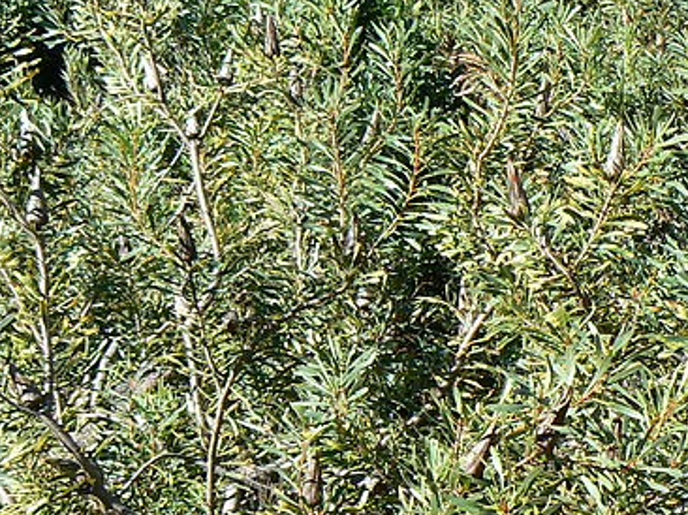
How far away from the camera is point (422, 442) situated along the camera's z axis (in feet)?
9.06

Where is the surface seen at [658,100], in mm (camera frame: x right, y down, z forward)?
(848, -421, 3285)

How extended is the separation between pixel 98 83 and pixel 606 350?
97.5 inches

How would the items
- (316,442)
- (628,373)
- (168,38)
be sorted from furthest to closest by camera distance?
(168,38), (316,442), (628,373)

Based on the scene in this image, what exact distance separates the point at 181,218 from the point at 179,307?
8.9 inches

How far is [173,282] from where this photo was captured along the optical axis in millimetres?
2590

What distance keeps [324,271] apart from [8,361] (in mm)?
845

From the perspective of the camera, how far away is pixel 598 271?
241 centimetres

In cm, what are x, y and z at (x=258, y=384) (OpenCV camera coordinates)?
(-20, 30, 286)

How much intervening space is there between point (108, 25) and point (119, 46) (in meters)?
0.14

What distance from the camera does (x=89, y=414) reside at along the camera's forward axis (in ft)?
8.42

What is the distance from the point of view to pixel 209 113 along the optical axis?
8.42 ft

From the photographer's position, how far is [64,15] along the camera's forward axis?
3.43 m

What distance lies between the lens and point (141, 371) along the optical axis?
2.87 meters

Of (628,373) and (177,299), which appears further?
(177,299)

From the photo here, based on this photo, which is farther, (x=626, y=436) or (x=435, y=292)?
(x=435, y=292)

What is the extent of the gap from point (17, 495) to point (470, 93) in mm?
1456

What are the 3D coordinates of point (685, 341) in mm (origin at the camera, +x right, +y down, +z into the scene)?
(640, 156, 2251)

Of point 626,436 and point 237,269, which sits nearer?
point 626,436

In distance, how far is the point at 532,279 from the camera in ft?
7.66

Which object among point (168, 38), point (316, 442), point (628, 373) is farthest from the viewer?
point (168, 38)

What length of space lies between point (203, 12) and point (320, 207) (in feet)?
2.31

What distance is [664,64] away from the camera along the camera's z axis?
340 cm
